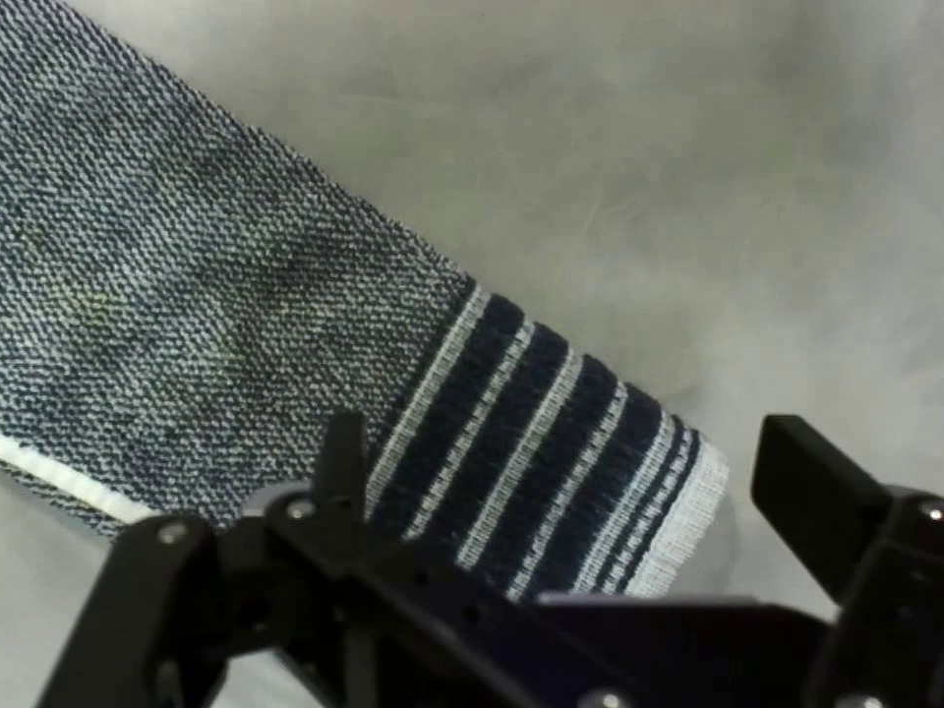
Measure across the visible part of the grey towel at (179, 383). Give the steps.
Physical size ≈ 13.8 cm
Edge pixels: (93, 525), (312, 166)
Apparent size = √((312 - 93)² + (525 - 166)²) = 421 px
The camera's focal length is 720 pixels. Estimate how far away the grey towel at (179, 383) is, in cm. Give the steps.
Distance from the camera = focal length × physical size / apparent size = 720 × 13.8 / 421 = 23.6 cm
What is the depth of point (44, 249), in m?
0.240
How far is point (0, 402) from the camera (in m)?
0.231
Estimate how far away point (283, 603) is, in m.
0.115
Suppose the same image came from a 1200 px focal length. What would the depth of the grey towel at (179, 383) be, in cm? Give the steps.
Distance from the camera = focal length × physical size / apparent size = 1200 × 13.8 / 421 = 39.3 cm
